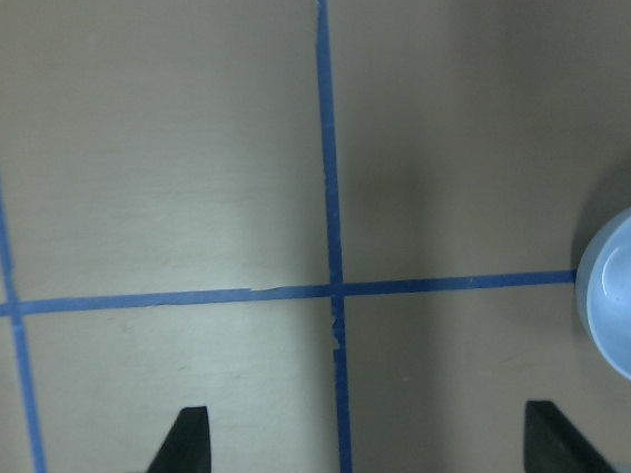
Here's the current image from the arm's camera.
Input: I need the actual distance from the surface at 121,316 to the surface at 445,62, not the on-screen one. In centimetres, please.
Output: About 30.1 centimetres.
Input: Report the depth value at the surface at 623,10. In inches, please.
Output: About 13.7 inches.
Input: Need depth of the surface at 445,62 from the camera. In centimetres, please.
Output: About 35.8 centimetres.
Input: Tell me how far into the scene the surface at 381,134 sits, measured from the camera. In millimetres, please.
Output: About 369 millimetres.
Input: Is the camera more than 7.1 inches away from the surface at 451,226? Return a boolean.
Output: True
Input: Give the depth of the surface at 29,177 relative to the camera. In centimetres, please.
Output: About 37.7 centimetres.
